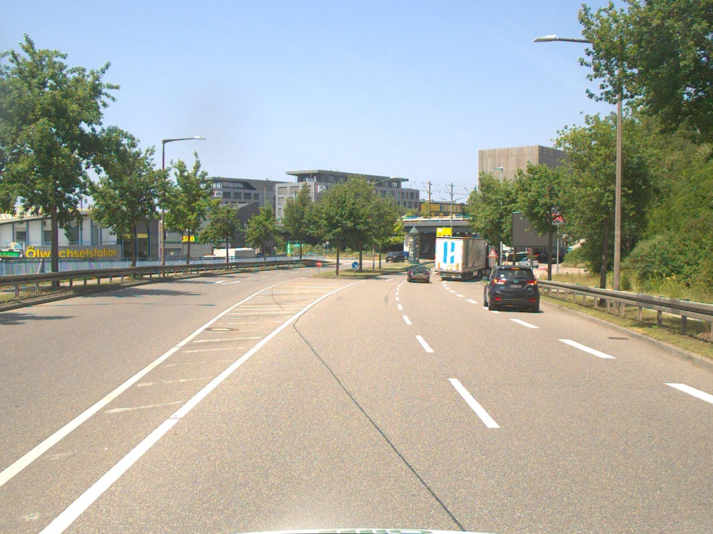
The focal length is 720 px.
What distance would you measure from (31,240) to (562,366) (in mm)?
61507

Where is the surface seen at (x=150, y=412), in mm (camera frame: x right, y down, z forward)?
(-2106, 1423, 7316)

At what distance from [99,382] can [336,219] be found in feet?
173

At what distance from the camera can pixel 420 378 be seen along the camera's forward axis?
9939mm

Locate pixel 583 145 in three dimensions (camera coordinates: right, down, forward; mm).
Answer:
(8061, -4115, 25717)

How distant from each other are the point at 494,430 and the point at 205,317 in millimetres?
13350

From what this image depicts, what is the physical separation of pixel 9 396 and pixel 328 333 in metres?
8.44

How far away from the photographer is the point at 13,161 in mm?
26588

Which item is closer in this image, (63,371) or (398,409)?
(398,409)

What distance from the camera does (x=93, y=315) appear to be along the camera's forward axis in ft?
62.0

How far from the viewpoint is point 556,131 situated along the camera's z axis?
27.1 m

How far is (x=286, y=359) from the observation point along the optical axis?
11478 mm

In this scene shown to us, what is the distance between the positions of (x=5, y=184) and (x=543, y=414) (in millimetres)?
23615

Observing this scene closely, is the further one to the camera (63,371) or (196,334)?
(196,334)

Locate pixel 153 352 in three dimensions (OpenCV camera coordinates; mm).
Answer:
(-3442, 1378, 12124)

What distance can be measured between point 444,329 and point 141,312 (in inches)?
342

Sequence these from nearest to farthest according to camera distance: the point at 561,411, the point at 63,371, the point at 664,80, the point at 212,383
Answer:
the point at 561,411, the point at 212,383, the point at 63,371, the point at 664,80

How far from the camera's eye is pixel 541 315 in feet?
77.6

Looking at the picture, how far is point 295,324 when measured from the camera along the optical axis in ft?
59.1

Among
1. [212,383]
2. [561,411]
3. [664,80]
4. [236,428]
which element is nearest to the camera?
[236,428]

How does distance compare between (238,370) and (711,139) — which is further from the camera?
(711,139)

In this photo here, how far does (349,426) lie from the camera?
6914 mm

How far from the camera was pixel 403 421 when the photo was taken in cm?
722
